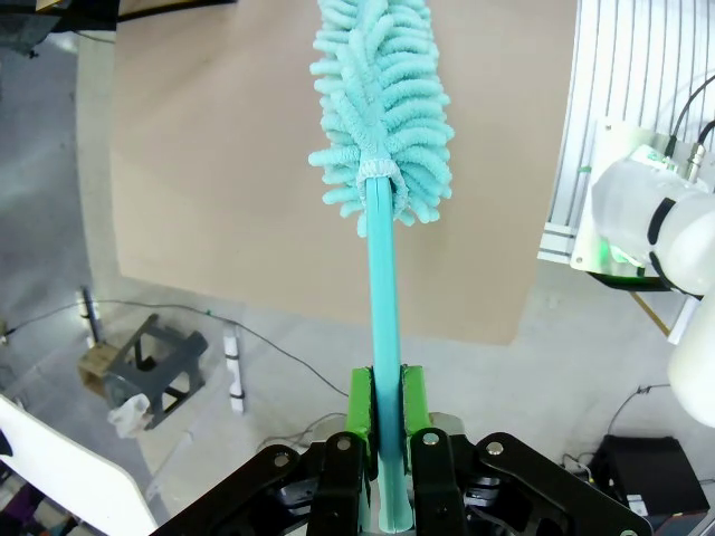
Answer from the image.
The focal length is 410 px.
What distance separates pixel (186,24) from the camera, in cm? approximately 41.5cm
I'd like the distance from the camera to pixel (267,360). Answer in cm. approximately 172.7cm
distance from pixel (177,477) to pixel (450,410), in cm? approximately 190.3cm
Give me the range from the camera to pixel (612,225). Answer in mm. approximately 490mm
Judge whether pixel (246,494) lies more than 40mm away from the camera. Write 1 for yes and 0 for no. 1
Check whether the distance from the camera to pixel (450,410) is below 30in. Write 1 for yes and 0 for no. 0
